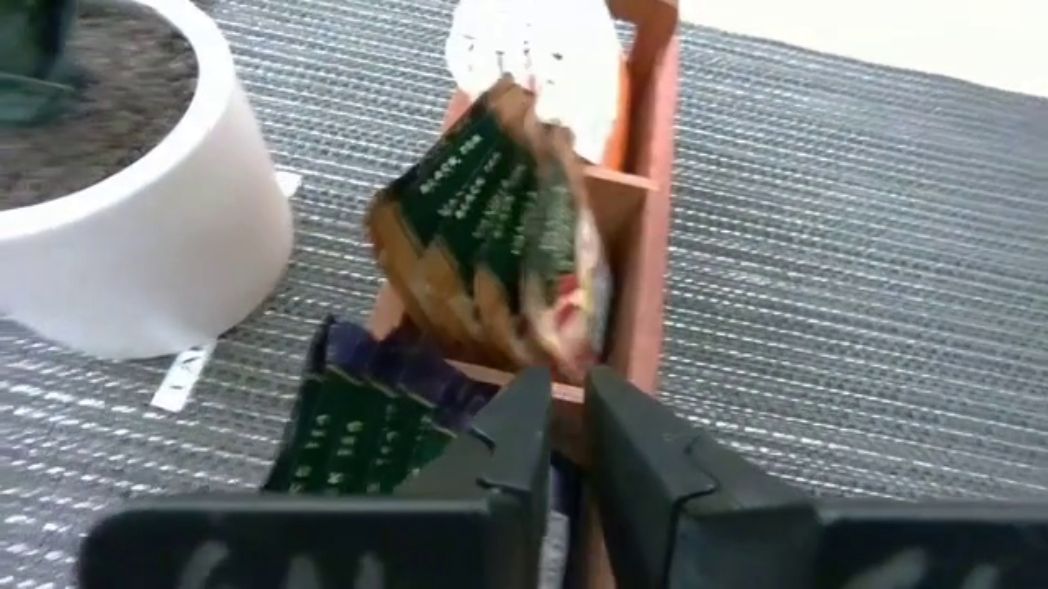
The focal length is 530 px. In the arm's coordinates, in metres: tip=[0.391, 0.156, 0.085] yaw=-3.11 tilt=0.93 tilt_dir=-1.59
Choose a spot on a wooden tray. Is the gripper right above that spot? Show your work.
Wooden tray: pixel (631, 195)
Spot straight below the gripper: (544, 482)
Gap right in the picture ≈ 0.025 m
Gap up in the picture ≈ 0.080 m
Picture right, in the arm's axes = (cos(yaw), sin(yaw)) = (cos(-3.11), sin(-3.11)) = (-1.000, -0.032)
Picture up, in the arm's axes = (-sin(yaw), cos(yaw)) = (0.032, -1.000)
Move = gap right × picture right + gap up × picture up = 0.025 × (-1.000, -0.032) + 0.080 × (0.032, -1.000) = (-0.022, -0.081) m
New position = tip + move = (0.391, 0.156) + (-0.022, -0.081) = (0.369, 0.075) m
Distance to move = √((-0.022)² + (-0.081)²) = 0.084 m
Lined up (within 0.02 m)? 0.084 ≥ 0.02, so no
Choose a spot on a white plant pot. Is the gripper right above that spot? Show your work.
White plant pot: pixel (143, 260)
Spot straight below the gripper: (544, 482)
Gap right in the picture ≈ -0.111 m
Gap up in the picture ≈ 0.041 m
Picture right, in the arm's axes = (cos(yaw), sin(yaw)) = (cos(-3.11), sin(-3.11)) = (-1.000, -0.032)
Picture up, in the arm's axes = (-sin(yaw), cos(yaw)) = (0.032, -1.000)
Move = gap right × picture right + gap up × picture up = -0.111 × (-1.000, -0.032) + 0.041 × (0.032, -1.000) = (0.112, -0.037) m
New position = tip + move = (0.391, 0.156) + (0.112, -0.037) = (0.503, 0.119) m
Distance to move = √(0.112² + (-0.037)²) = 0.118 m
Lined up (within 0.02 m)? 0.118 ≥ 0.02, so no
